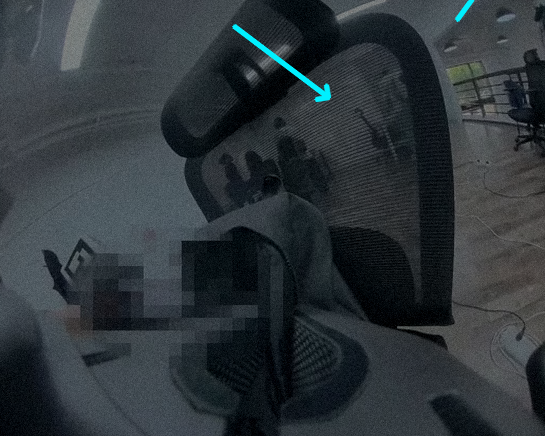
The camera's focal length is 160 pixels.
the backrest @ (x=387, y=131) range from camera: 16.0 cm
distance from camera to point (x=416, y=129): 13.9 cm
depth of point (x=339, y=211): 23.1 cm
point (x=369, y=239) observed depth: 21.5 cm
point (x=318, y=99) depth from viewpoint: 19.5 cm
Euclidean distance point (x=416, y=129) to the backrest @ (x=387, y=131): 3.6 cm
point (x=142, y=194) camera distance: 200.7 cm
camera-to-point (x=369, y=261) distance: 22.3 cm
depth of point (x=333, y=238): 24.6 cm
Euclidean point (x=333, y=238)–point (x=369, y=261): 6.8 cm
